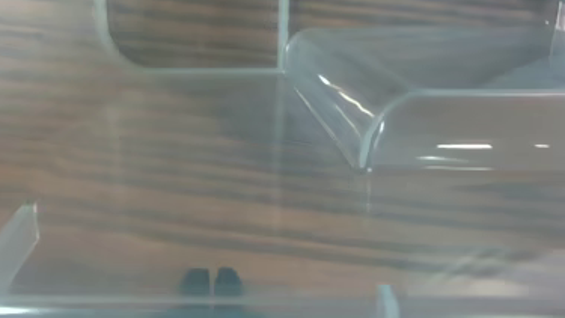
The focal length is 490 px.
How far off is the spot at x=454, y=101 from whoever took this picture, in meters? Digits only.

0.198

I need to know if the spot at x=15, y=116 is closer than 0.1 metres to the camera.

no

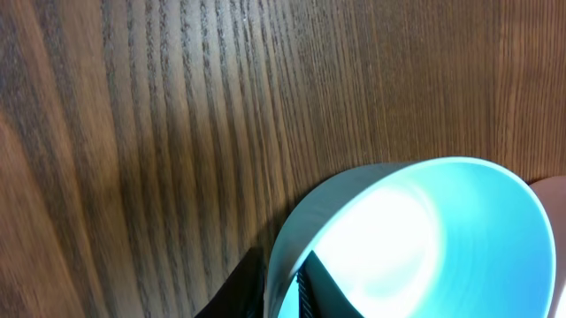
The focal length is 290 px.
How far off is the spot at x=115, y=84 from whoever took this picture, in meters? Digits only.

0.103

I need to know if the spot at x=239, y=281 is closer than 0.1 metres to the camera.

yes

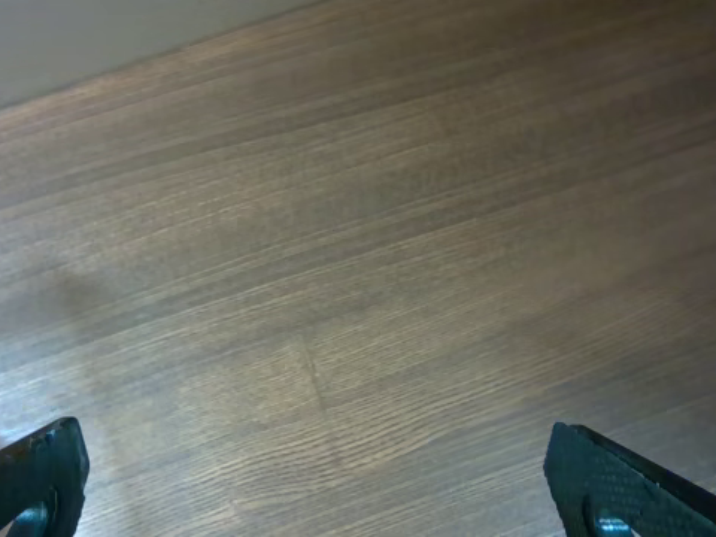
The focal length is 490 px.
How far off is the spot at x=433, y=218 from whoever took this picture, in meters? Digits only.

0.380

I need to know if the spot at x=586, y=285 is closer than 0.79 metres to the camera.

yes

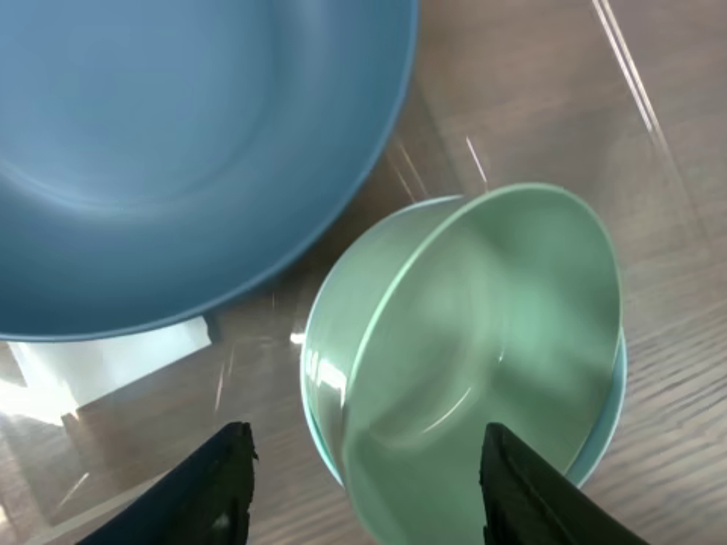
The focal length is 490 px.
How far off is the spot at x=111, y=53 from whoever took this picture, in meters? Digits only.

0.185

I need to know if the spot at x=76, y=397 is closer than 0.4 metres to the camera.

yes

